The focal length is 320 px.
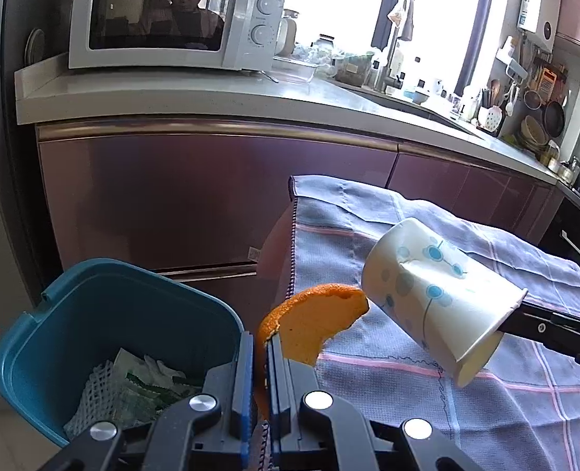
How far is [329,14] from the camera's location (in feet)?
3.504

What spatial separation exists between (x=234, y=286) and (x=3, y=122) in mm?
578

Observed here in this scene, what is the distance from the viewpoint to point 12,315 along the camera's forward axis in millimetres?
402

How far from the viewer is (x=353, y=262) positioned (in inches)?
11.85

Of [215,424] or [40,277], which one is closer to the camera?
[215,424]

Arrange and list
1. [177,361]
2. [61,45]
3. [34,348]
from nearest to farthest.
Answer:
[34,348] → [177,361] → [61,45]

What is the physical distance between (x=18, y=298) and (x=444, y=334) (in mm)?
601

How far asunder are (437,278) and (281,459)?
0.118 meters

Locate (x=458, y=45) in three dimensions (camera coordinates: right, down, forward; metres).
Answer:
(0.979, -1.083, 1.399)

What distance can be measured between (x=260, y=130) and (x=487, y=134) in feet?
5.082

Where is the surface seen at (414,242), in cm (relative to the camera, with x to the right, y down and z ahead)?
(6.8, 0.3, 16.6)

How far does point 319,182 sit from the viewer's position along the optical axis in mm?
424

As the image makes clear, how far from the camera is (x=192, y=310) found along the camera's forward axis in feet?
0.997

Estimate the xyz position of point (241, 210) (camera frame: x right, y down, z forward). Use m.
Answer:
(-0.093, -0.049, 0.617)

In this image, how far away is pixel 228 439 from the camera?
0.065m

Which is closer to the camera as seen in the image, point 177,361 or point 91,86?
point 177,361

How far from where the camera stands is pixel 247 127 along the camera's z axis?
517mm

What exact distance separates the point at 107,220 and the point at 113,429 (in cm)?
53.0

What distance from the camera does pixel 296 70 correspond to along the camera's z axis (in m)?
0.757

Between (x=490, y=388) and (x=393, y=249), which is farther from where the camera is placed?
(x=490, y=388)

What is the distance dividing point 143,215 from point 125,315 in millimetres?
259

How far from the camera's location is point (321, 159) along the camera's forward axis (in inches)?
24.40

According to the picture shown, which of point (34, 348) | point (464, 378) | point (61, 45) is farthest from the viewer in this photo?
point (61, 45)
